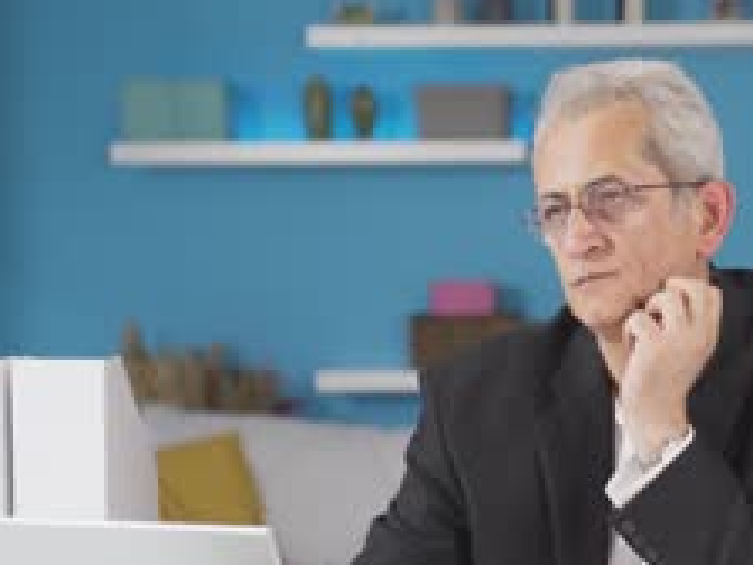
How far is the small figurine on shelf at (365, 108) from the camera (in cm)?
580.1
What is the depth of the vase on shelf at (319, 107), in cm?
578.9
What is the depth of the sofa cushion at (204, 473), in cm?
490.2
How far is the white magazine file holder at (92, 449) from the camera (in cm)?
205.9
